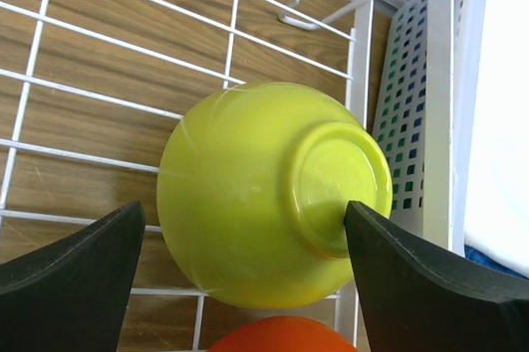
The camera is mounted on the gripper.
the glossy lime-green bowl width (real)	0.09 metres
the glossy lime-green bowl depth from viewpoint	0.14 metres
